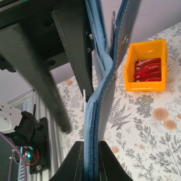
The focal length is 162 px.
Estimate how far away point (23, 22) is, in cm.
10.8
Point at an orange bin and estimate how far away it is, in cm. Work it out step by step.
Location: (147, 86)
Edge pixels: (125, 65), (167, 65)
Apparent span = 167 - 125 = 42 px
True span ≈ 12.4 cm
Depth = focal length · true span / apparent span = 162 · 12.4 / 42 = 47.8 cm
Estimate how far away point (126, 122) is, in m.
0.488
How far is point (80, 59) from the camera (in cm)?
10.4
